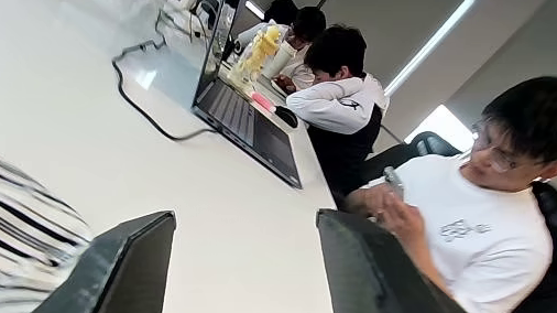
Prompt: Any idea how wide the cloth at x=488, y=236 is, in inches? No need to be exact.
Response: Approximately 10 in.

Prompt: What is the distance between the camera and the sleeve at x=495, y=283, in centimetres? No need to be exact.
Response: Its depth is about 71 cm.

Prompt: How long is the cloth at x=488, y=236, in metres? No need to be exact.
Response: Estimated 0.36 m.

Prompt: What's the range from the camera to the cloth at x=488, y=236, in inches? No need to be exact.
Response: 29 in or so.

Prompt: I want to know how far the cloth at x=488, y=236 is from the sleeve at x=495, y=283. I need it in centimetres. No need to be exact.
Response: Looks like 10 cm.

